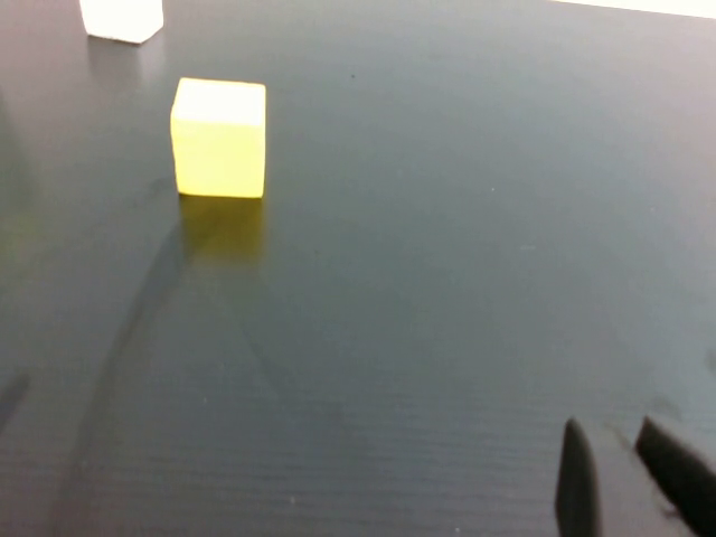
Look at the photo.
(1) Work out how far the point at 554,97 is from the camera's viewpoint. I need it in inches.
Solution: 13.7
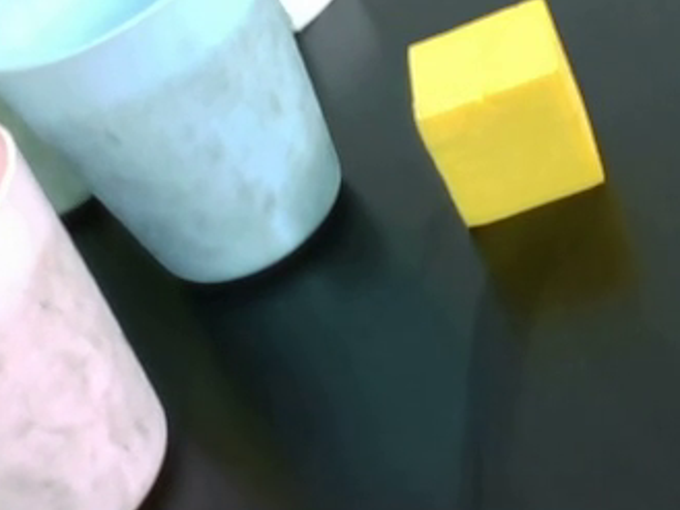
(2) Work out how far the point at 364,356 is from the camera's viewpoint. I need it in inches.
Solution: 10.8
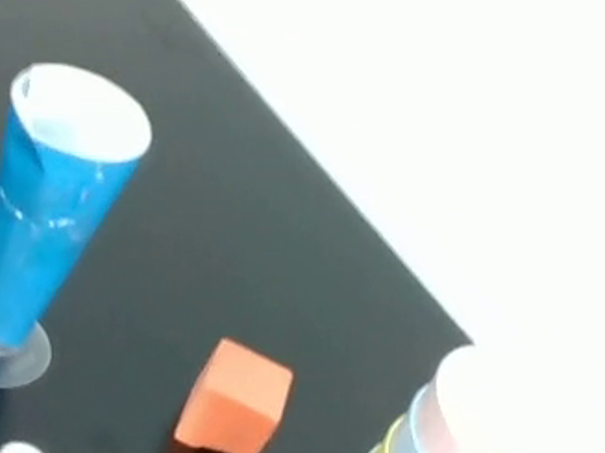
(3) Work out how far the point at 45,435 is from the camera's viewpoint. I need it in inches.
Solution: 18.3
